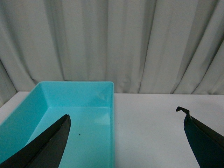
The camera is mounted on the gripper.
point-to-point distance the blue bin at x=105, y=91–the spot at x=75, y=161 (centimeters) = 22.1
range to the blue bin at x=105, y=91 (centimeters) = 46.6
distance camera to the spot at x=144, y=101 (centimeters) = 54.0
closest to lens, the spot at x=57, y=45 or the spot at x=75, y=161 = spot at x=75, y=161
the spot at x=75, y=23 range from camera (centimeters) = 41.3
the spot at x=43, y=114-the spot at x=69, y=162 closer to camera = spot at x=69, y=162
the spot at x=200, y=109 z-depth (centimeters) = 50.1
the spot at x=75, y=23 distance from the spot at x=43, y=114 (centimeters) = 30.7
